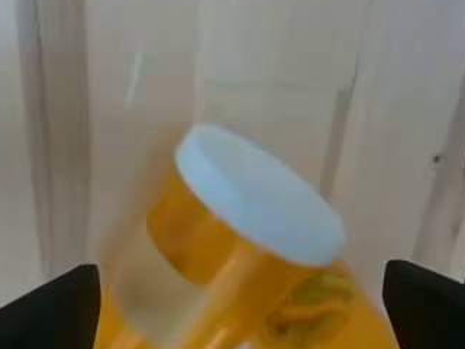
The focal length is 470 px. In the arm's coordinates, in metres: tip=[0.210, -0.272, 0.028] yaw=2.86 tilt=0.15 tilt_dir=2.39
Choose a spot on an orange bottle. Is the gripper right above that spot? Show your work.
Orange bottle: pixel (180, 297)
Spot straight below the gripper: (240, 283)
Error right in the image ≈ -0.014 m
Error up in the image ≈ -0.001 m
Image right, in the arm's axes = (cos(yaw), sin(yaw)) = (cos(2.86), sin(2.86)) = (-0.961, 0.278)
Image up, in the arm's axes = (-sin(yaw), cos(yaw)) = (-0.278, -0.961)
Move = error right × image right + error up × image up = -0.014 × (-0.961, 0.278) + (-0.001) × (-0.278, -0.961) = (0.014, -0.003) m
New position = tip + move = (0.210, -0.272) + (0.014, -0.003) = (0.224, -0.275) m
Distance to move = √(0.014² + (-0.003)²) = 0.014 m
Lined up (within 0.02 m)? 0.014 < 0.02, so yes
